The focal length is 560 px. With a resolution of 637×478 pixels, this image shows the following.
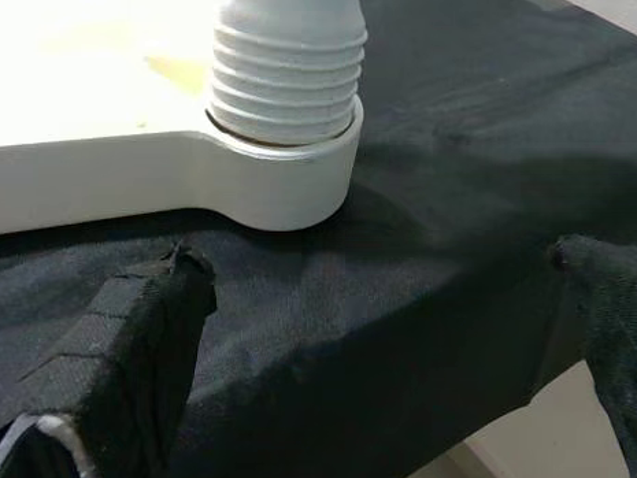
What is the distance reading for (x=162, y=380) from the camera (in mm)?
80

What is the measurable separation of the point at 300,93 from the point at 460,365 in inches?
4.54

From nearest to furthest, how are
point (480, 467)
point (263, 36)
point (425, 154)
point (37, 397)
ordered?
point (37, 397) < point (263, 36) < point (425, 154) < point (480, 467)

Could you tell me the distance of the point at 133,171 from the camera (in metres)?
0.17

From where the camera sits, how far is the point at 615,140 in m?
0.24

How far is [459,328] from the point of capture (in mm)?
192

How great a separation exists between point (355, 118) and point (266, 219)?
45 mm

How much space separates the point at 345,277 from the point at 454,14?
0.22 m

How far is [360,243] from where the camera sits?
0.614ft

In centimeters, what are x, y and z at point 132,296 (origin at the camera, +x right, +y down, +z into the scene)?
(-2.6, 0.8, 8.0)

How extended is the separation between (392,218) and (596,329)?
11.3cm

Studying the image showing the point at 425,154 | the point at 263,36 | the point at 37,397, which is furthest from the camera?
the point at 425,154

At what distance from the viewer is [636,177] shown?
0.739 feet

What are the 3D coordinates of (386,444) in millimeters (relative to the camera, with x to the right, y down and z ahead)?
(25, 73, 200)

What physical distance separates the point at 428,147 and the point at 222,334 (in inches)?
4.64

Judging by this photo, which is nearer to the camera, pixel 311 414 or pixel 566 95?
pixel 311 414

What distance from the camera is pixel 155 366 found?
7.8 cm

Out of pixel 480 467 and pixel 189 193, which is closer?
pixel 189 193

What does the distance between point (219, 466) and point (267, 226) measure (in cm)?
7.3

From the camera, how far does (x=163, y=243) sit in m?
0.18

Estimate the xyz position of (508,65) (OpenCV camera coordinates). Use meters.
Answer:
(0.101, -0.092, 0.284)

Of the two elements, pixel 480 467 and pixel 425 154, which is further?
pixel 480 467

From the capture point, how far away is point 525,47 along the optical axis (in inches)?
11.84
